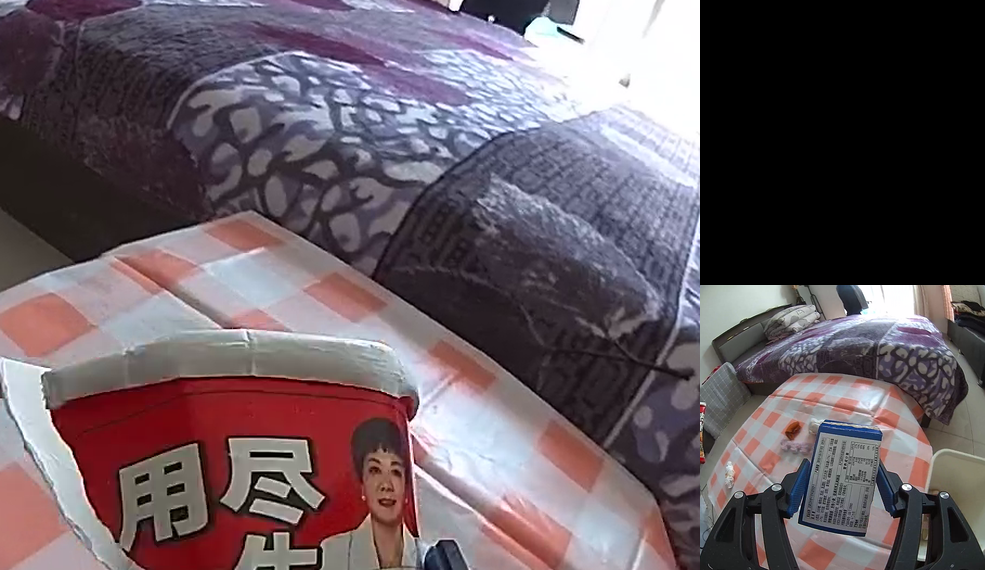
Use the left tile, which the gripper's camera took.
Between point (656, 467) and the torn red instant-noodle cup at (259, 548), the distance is 0.531 metres.
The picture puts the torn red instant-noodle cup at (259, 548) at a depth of 0.088 metres.
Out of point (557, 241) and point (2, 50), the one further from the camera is point (2, 50).
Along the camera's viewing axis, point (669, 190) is 0.906 metres out.
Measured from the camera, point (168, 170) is 0.722 metres away.
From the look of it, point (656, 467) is 0.524 metres from the camera.
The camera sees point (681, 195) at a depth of 0.925 metres.
